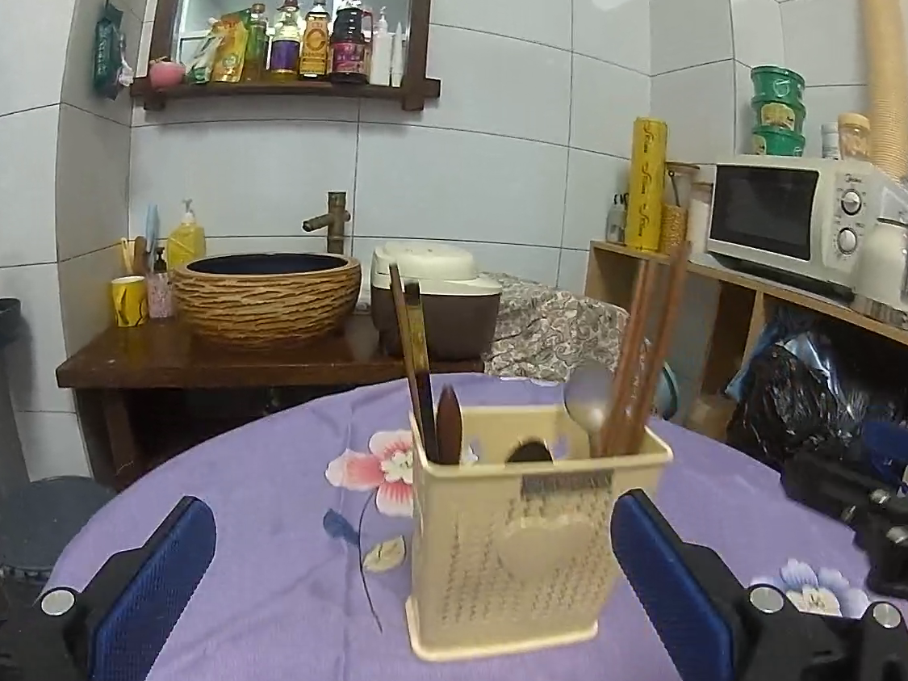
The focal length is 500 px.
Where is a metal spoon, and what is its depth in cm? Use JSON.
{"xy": [586, 397], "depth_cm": 28.1}
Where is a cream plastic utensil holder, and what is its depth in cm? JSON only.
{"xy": [536, 532], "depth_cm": 24.7}
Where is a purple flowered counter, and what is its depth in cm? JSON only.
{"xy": [267, 662], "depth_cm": 26.2}
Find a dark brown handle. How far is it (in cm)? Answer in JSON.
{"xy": [449, 423], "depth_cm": 27.9}
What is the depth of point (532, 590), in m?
0.266
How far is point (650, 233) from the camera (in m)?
1.160
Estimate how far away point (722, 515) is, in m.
0.418
